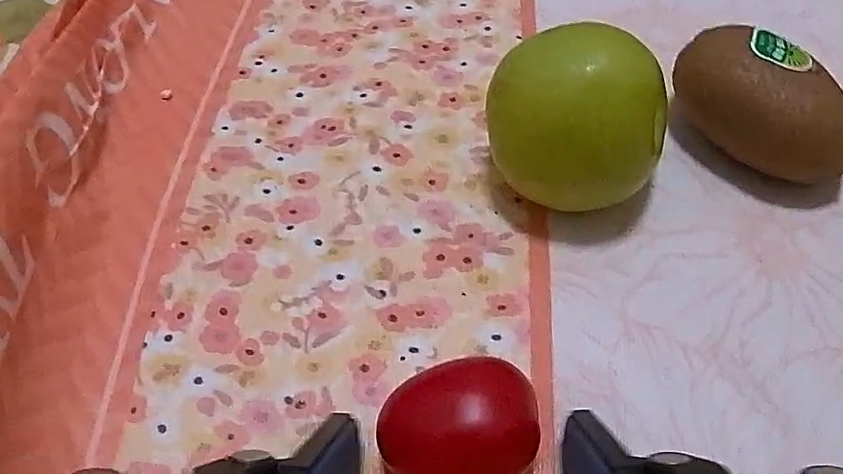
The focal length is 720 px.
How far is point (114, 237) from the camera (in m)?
0.199
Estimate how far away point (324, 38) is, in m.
0.256
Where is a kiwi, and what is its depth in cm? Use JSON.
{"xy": [759, 96], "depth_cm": 19.7}
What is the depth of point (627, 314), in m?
0.190
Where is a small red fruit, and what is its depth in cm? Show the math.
Pixel: (460, 426)
Opposite edges: (376, 439), (537, 416)
Apparent span = √((537 − 376)² + (439 − 416)²) = 163 px
Real span ≈ 3.5 cm
Distance from the camera = focal length × real span ÷ apparent span = 720 × 3.5 ÷ 163 = 15.5 cm
